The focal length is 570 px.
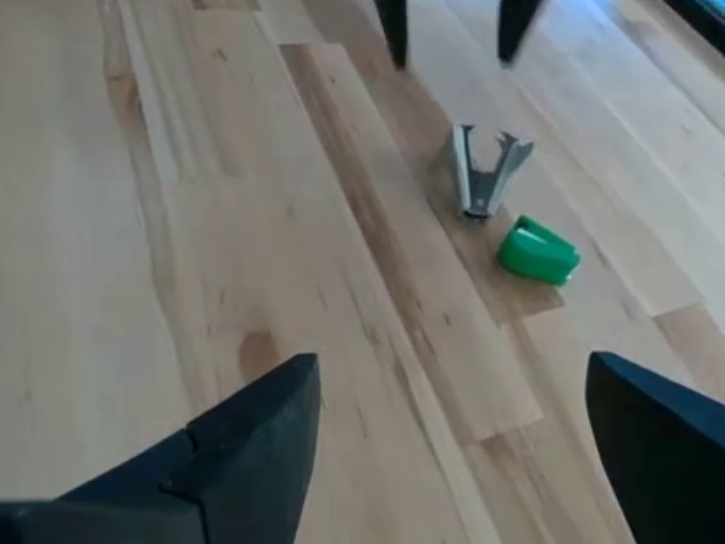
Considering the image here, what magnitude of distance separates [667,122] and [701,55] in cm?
13.7

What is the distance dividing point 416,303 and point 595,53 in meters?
0.311

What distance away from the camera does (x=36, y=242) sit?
0.255 m

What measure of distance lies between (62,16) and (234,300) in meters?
0.227

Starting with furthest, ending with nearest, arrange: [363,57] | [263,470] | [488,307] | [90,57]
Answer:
1. [363,57]
2. [90,57]
3. [488,307]
4. [263,470]

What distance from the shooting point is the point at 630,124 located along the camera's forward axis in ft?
1.301

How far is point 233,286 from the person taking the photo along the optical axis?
258 mm

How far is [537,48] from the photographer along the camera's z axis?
0.437 meters

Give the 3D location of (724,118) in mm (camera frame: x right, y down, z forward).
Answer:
(286, -121, 427)

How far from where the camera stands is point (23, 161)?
0.281 meters

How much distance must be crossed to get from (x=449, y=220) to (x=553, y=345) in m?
0.086

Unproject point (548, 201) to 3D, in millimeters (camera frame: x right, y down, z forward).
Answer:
(110, -42, 330)

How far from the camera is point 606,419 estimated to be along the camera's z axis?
0.093m

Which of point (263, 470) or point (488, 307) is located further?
point (488, 307)

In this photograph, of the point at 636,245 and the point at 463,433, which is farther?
the point at 636,245

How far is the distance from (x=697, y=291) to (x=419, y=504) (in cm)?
20.7

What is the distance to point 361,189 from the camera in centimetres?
30.9

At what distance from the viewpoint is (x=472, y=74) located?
15.67 inches

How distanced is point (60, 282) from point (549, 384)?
0.706 feet

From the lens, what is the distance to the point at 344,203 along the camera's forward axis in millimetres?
301

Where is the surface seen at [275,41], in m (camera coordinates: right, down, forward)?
(-0.056, -0.150, 0.377)

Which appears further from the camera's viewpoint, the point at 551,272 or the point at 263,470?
the point at 551,272

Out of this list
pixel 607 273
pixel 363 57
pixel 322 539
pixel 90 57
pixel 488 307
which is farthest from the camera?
pixel 363 57
